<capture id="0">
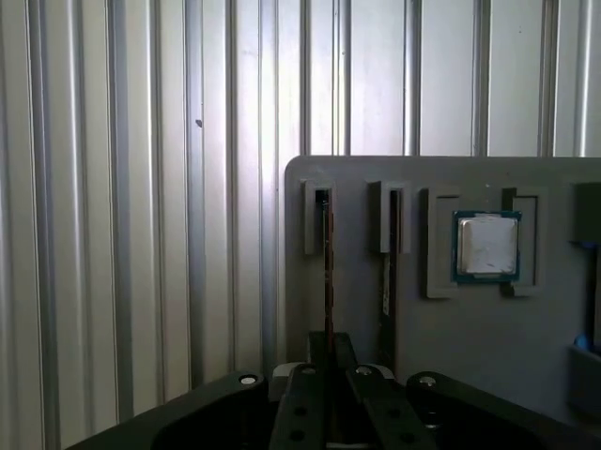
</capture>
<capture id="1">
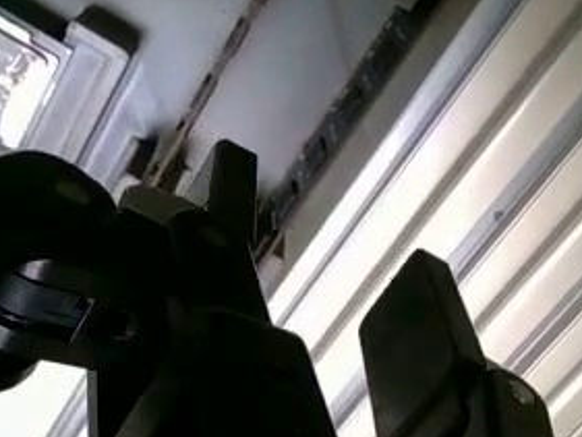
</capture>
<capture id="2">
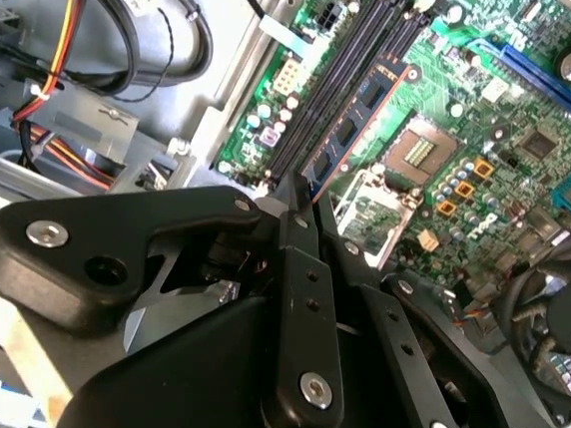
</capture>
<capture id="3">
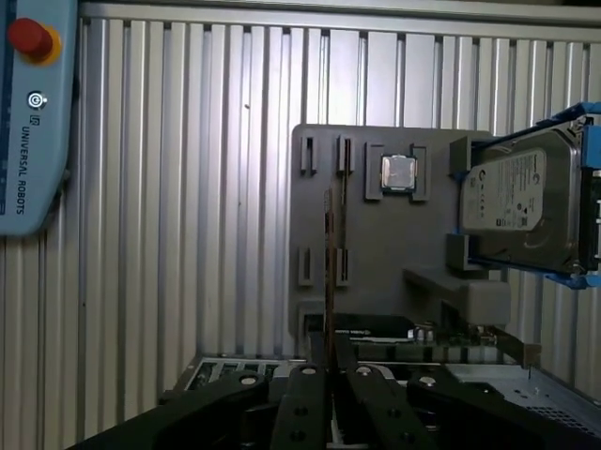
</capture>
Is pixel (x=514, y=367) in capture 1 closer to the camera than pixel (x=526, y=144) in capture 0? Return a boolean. false
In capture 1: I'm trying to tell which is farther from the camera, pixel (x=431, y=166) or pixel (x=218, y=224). pixel (x=431, y=166)
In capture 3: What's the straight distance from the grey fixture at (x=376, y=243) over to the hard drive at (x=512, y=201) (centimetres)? 12.9
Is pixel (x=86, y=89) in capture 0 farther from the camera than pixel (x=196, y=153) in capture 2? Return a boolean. false
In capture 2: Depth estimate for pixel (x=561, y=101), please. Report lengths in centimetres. 24.4
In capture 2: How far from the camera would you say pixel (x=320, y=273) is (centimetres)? 9.5
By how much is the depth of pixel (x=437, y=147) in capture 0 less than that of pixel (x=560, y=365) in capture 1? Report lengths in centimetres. 7.4
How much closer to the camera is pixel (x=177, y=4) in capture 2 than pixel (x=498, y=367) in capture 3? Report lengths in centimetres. 14.6
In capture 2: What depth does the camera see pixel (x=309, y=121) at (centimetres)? 25.6
